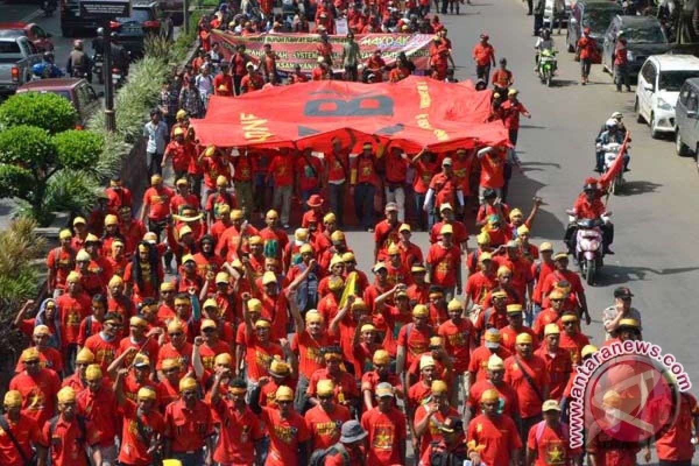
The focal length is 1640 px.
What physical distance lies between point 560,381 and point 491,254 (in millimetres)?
2997

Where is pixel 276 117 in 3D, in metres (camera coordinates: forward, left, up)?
(26.41, 1.18, 1.86)

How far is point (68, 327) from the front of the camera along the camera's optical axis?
16.6 metres

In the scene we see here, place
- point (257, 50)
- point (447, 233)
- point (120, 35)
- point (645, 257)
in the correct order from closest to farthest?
1. point (447, 233)
2. point (645, 257)
3. point (257, 50)
4. point (120, 35)

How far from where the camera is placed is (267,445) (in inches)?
547

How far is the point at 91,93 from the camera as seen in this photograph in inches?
1258

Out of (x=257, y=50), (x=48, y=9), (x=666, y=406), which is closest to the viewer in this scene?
(x=666, y=406)

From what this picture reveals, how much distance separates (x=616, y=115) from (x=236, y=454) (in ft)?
48.8

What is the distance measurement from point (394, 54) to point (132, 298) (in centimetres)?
1801

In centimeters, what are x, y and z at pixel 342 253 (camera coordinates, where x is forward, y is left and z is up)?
(1797, 7, -22)

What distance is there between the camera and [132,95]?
103 ft

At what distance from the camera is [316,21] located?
42312 millimetres

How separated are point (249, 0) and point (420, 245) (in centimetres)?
2353

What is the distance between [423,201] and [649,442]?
35.6ft

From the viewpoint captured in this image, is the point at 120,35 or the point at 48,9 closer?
the point at 120,35

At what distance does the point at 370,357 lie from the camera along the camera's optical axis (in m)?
15.2

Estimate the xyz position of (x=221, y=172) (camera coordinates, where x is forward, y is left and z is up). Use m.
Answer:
(24.39, 1.91, 0.91)

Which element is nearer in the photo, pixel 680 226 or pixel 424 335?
pixel 424 335

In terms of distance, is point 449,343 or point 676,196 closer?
point 449,343

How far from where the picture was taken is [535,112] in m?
36.1

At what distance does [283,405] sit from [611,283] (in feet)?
31.3

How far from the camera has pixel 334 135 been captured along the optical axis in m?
24.8

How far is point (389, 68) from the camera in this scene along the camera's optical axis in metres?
34.8
